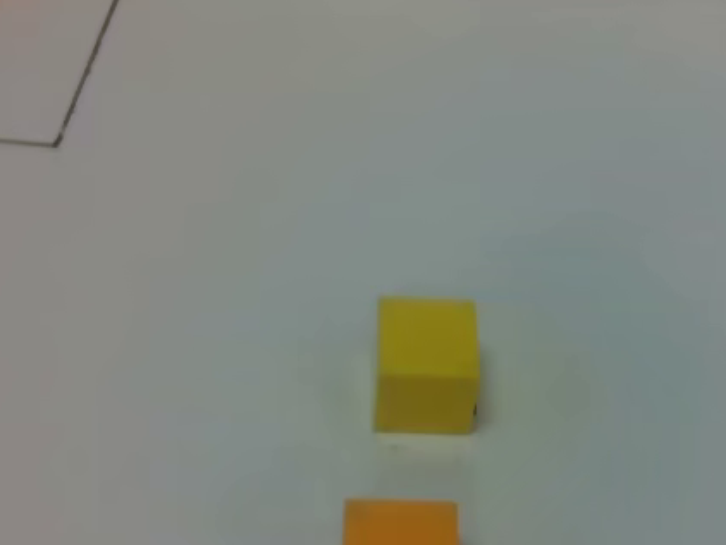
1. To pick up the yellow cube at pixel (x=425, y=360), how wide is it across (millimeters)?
39 millimeters
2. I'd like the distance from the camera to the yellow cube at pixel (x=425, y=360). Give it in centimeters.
40.5 centimeters
